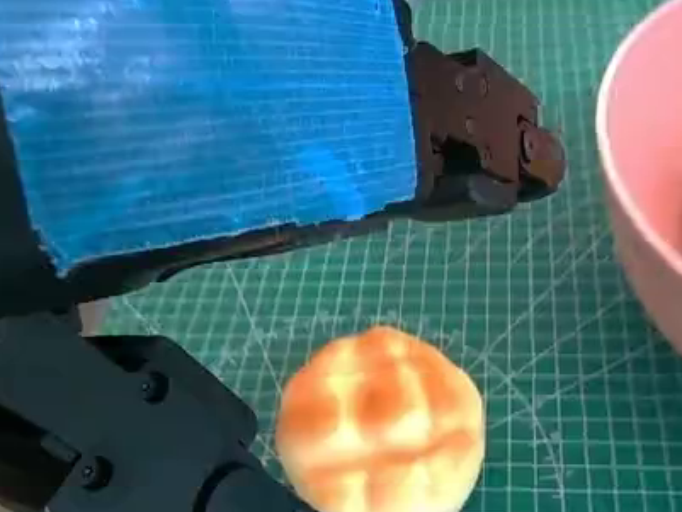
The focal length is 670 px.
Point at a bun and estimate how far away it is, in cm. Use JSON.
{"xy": [383, 436], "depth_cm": 21.6}
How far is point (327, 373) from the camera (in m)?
0.233
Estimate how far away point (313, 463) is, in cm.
21.8
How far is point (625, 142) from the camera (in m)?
0.230
